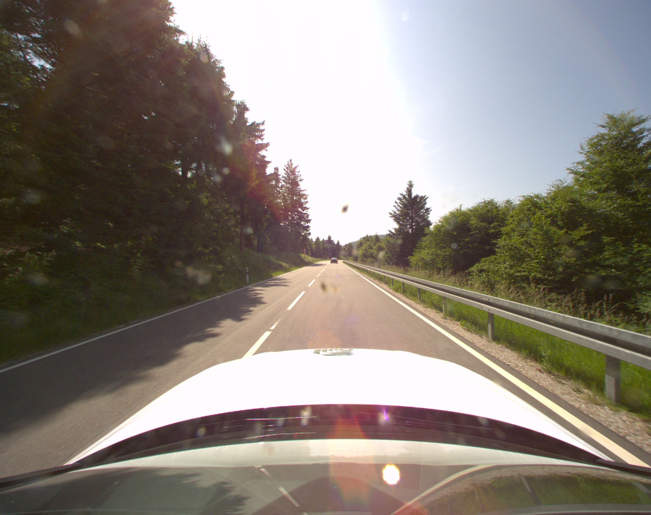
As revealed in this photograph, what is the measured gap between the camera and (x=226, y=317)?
6.37m

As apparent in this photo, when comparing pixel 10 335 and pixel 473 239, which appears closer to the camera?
pixel 10 335

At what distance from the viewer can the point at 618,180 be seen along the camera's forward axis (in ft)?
31.7

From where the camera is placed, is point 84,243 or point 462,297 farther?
point 84,243

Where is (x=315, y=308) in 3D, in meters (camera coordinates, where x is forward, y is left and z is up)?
(7.22, 0.44, -1.54)

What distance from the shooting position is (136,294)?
888 cm

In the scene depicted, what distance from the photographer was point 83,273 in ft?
25.8

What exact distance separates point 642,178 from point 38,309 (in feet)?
69.5

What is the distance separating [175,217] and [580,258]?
18125 millimetres

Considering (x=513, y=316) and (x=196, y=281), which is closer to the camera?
(x=513, y=316)

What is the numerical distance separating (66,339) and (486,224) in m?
20.2

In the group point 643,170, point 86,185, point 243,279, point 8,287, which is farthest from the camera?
point 243,279

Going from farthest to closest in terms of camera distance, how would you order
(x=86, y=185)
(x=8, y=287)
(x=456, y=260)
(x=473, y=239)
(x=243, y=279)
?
(x=456, y=260)
(x=473, y=239)
(x=243, y=279)
(x=86, y=185)
(x=8, y=287)

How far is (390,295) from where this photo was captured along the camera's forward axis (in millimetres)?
9416

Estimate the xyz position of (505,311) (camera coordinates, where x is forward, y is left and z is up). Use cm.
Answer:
(409, -294, -92)

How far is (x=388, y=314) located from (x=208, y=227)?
12246mm

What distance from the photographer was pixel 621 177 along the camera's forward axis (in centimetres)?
965

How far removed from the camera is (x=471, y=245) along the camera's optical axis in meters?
17.2

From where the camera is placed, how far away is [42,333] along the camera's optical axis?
5077 mm

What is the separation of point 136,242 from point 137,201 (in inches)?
98.3

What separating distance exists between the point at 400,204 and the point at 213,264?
28279mm

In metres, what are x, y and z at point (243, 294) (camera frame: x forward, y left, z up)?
(10.77, 3.81, -1.65)

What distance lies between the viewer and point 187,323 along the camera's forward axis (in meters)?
5.90
